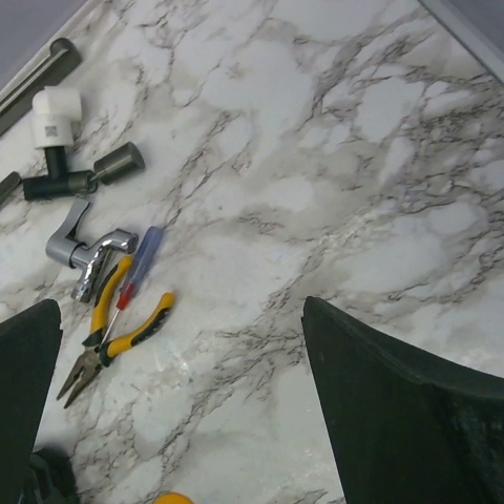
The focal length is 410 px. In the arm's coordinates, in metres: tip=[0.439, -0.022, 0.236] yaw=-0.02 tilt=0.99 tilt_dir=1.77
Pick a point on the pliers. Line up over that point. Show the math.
Pliers: pixel (100, 352)
Going straight down, the gripper lands at: (272, 298)
Offset right in the image ≈ -0.161 m
Offset up in the image ≈ -0.049 m
Image right, in the arm's axes = (cos(yaw), sin(yaw)) = (cos(-0.02), sin(-0.02)) = (1.000, -0.020)
Image up, in the arm's axes = (-sin(yaw), cos(yaw)) = (0.020, 1.000)
Move = offset right × image right + offset up × image up = -0.161 × (1.000, -0.020) + (-0.049) × (0.020, 1.000) = (-0.162, -0.046) m
Goal = tip + move = (0.439, -0.022) + (-0.162, -0.046) = (0.277, -0.068) m
Distance to move = √((-0.162)² + (-0.046)²) = 0.168 m
Lined up before the move (within 0.02 m)? 0.168 ≥ 0.02, so no
